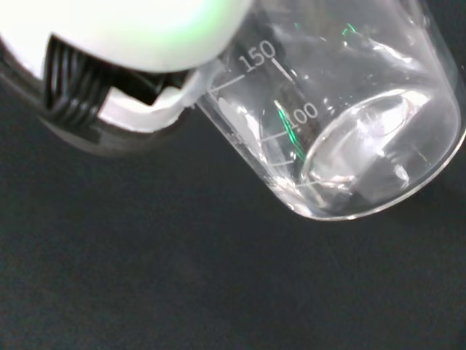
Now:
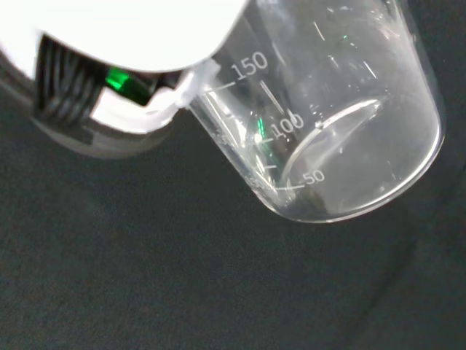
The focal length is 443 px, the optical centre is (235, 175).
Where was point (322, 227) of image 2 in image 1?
[366, 235]
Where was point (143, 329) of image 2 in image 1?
out of view
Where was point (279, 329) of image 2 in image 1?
out of view
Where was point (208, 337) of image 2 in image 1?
out of view
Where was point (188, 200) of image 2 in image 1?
[202, 225]
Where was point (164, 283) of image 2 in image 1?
[189, 321]
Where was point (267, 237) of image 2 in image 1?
[300, 255]
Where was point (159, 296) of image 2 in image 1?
[184, 337]
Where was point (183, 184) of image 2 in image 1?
[194, 209]
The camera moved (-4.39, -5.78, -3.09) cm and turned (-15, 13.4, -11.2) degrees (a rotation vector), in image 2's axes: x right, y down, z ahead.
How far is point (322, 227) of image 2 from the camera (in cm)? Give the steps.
In image 1: (366, 235)
Lens distortion: small
Without the rotation = (366, 235) rotated by (15, -13.4, 11.2) degrees = (256, 132)
Disparity in y = 132 - 227 = -95 px
Pixels from centre = 132 - 175 = -43 px
Depth = (focal length · move down - pixels from centre · move ahead) / disparity = (443 · (-5.78) - (-43) · (-3.09)) / (-95) = (-2560.54 - 132.87) / (-95) = -2693.41 / (-95) = 28.4 cm
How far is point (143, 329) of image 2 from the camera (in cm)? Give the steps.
In image 1: out of view, so can't triangulate
Depth by eye ≈ 24.9 cm
